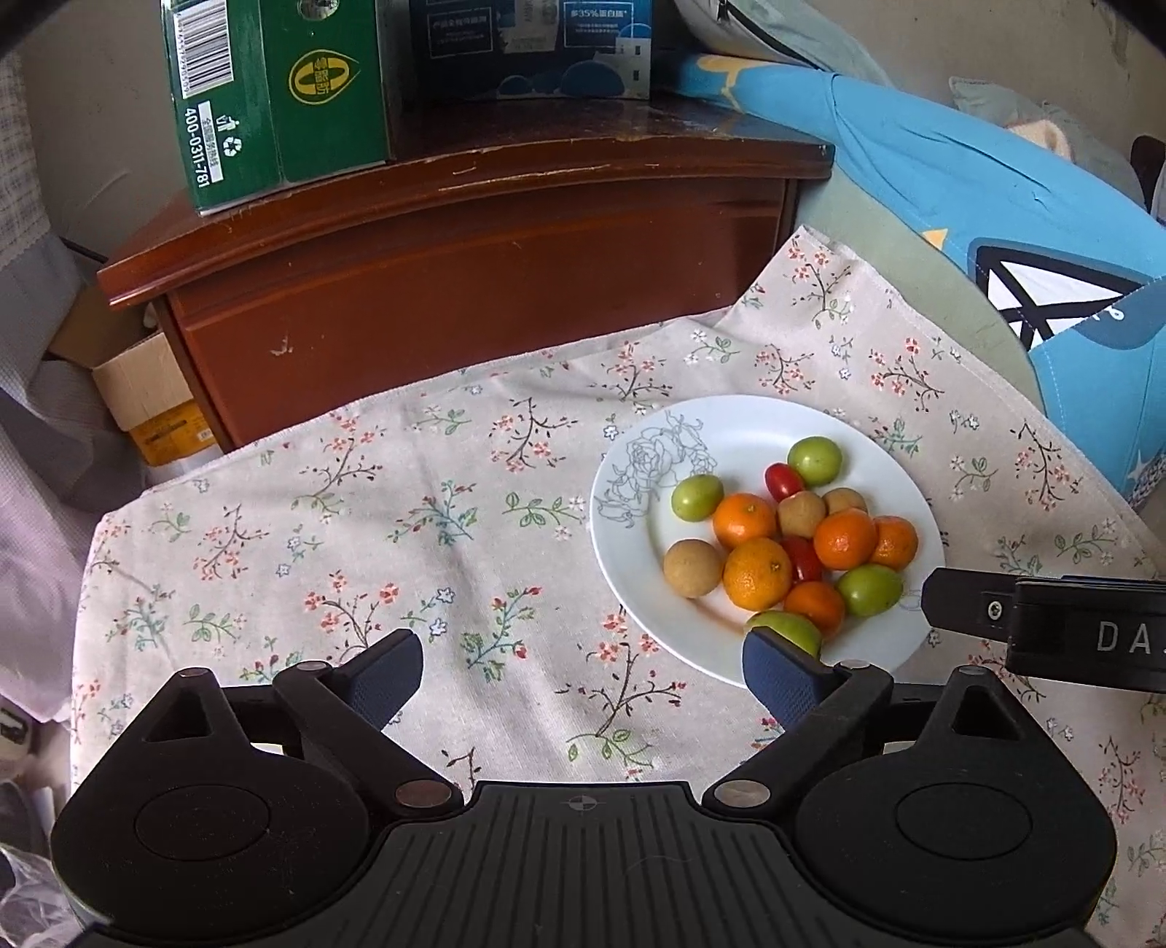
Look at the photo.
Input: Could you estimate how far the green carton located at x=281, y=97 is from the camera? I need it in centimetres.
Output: Approximately 18.2 centimetres
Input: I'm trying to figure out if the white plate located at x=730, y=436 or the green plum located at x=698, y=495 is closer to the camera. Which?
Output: The green plum
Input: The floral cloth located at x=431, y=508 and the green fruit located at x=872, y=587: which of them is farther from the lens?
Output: The floral cloth
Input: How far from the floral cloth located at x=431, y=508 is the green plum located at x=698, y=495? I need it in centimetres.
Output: Approximately 14.9 centimetres
